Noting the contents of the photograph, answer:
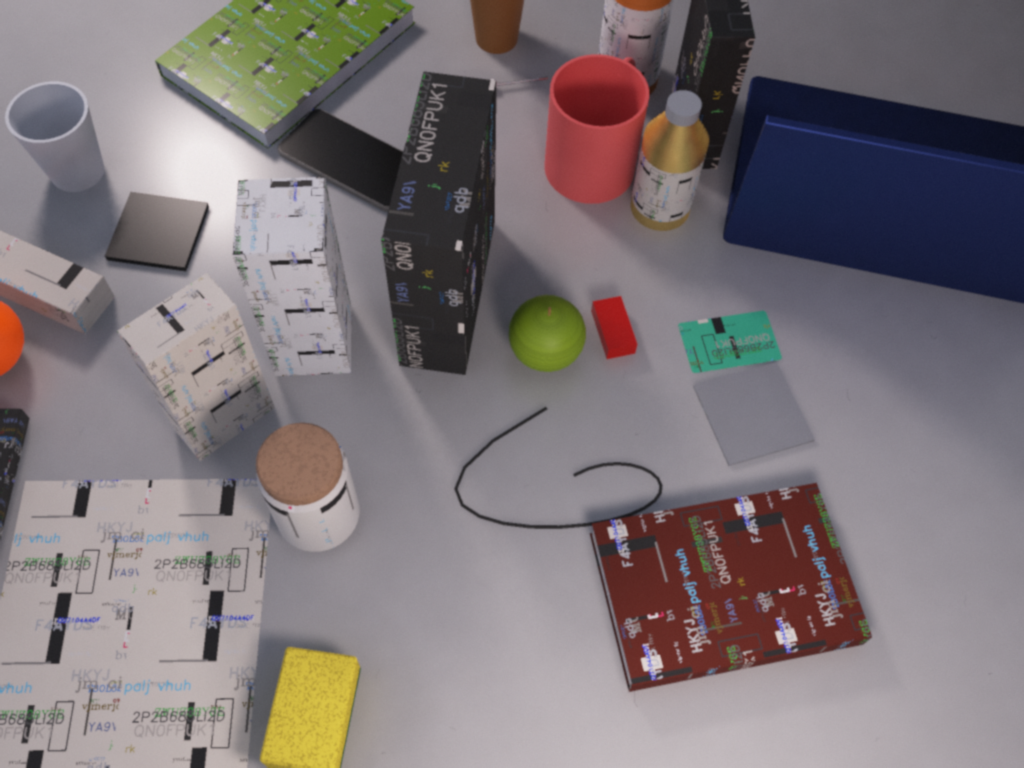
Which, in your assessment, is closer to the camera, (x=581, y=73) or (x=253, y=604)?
(x=253, y=604)

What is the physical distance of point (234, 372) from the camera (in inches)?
33.91

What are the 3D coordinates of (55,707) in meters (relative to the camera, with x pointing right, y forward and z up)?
(-0.351, 0.822, -0.249)

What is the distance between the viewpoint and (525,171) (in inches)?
42.54

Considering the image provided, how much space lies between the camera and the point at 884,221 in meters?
0.94

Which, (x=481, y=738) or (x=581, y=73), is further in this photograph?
(x=581, y=73)

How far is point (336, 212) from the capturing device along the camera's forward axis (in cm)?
105.1

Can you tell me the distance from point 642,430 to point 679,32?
0.49m

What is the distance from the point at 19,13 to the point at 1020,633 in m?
1.17

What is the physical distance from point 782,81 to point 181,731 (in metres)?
0.86

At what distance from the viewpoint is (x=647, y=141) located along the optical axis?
0.97 metres

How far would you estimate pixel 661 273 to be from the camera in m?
1.02

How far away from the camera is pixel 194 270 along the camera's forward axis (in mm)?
1015

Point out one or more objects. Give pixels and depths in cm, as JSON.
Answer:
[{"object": "tile", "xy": [157, 231], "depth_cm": 102.7}, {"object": "phone", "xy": [344, 157], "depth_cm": 107.3}]

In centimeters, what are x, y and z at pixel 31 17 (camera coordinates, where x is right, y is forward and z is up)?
(-52.5, 116.6, 40.0)

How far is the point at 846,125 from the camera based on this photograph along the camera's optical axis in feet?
3.62

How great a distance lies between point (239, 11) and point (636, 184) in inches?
18.78

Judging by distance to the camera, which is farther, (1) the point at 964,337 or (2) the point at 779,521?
(1) the point at 964,337
